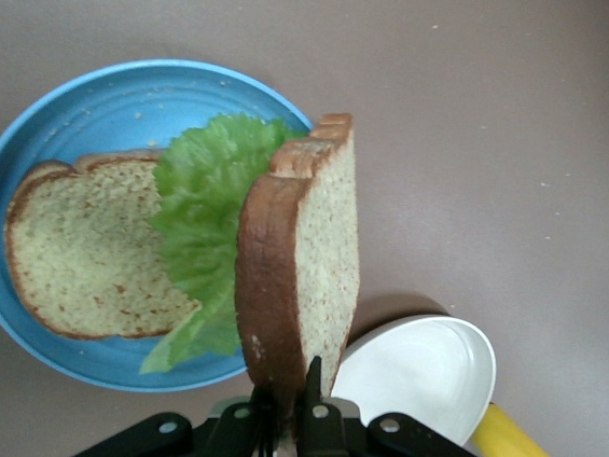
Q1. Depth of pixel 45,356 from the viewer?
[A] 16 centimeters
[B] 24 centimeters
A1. [B]

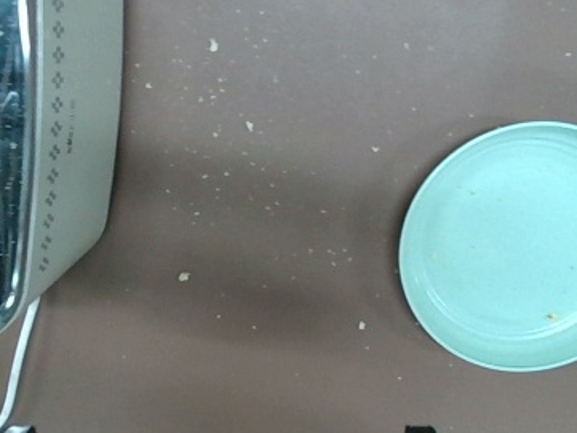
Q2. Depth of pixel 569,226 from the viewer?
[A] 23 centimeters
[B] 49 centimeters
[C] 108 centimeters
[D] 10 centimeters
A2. [B]

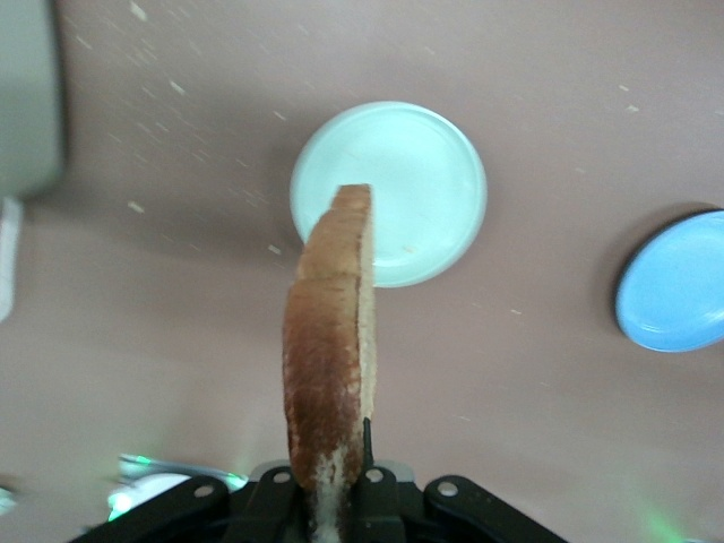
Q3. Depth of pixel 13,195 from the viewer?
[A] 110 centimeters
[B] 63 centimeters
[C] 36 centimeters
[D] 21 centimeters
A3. [C]

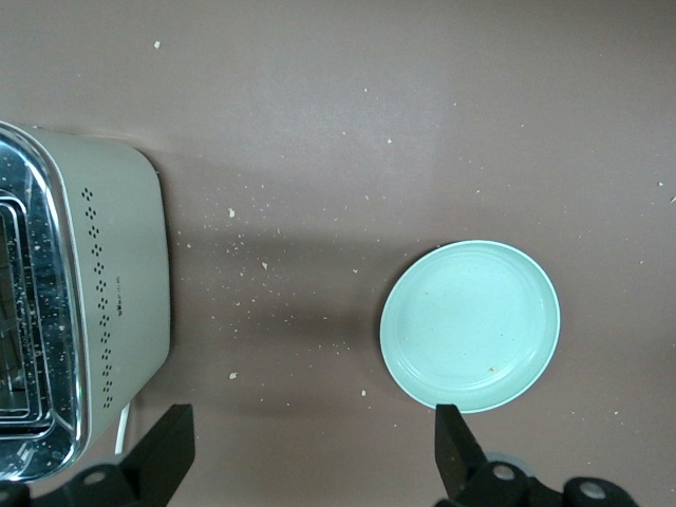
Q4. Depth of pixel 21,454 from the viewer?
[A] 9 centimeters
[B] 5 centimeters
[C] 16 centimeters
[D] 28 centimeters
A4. [D]

